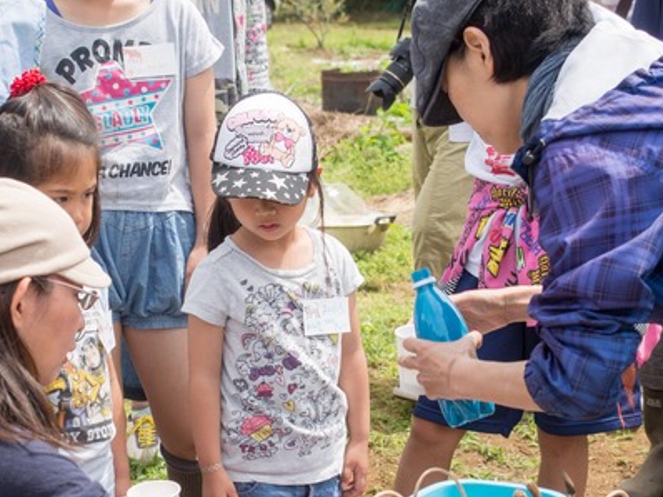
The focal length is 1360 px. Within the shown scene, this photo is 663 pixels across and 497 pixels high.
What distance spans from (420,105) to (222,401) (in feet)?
3.74

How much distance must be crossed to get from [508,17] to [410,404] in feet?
11.9

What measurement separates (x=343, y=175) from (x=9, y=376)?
8.33 metres

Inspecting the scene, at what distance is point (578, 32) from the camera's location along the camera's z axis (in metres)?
2.24

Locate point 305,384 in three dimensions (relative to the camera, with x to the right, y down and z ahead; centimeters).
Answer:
(-6, 32, 323)

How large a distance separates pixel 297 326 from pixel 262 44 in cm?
143

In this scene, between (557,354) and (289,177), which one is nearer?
(557,354)

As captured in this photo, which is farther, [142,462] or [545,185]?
[142,462]

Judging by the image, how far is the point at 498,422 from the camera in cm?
374

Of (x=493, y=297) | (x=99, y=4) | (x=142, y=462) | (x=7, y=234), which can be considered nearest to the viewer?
(x=7, y=234)

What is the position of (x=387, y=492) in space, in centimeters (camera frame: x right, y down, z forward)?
(9, 41, 225)

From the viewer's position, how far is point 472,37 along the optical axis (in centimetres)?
223

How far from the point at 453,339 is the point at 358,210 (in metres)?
5.44

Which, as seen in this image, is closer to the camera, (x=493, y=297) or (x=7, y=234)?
(x=7, y=234)

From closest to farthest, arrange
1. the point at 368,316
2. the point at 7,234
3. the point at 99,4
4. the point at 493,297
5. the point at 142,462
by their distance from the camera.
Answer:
the point at 7,234, the point at 493,297, the point at 99,4, the point at 142,462, the point at 368,316

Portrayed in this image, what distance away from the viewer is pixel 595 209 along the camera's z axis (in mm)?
2066

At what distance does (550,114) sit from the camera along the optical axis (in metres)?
2.12

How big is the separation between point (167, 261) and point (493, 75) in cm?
158

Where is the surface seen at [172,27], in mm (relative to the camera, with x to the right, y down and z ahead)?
(-427, -590, 3674)

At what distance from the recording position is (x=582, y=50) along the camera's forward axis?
2.16m

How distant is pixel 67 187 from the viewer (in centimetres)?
303

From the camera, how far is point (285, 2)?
861 inches

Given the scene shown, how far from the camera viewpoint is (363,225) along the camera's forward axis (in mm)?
7767
